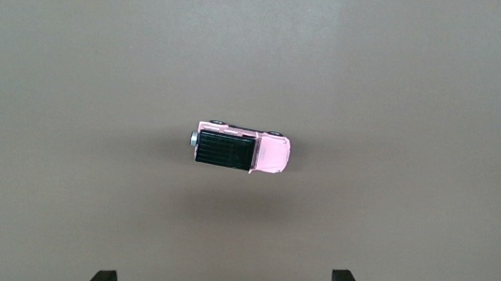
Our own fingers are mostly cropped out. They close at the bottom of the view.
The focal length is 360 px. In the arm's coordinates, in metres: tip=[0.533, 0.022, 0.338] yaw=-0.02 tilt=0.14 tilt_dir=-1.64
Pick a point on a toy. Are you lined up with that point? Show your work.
Toy: pixel (221, 144)
Going straight down, the gripper lands at: (241, 134)
Gap right in the image ≈ -0.026 m
Gap up in the image ≈ -0.011 m
Image right, in the arm's axes = (cos(yaw), sin(yaw)) = (cos(-0.02), sin(-0.02)) = (1.000, -0.020)
Image up, in the arm's axes = (-sin(yaw), cos(yaw)) = (0.020, 1.000)
Move = gap right * image right + gap up * image up = -0.026 * (1.000, -0.020) + (-0.011) * (0.020, 1.000) = (-0.026, -0.010) m
Target = tip + move = (0.533, 0.022) + (-0.026, -0.010) = (0.507, 0.012) m
Length of the move = sqrt((-0.026)^2 + (-0.010)^2) = 0.028 m
Lined up (within 0.02 m)? 0.028 >= 0.02, so no
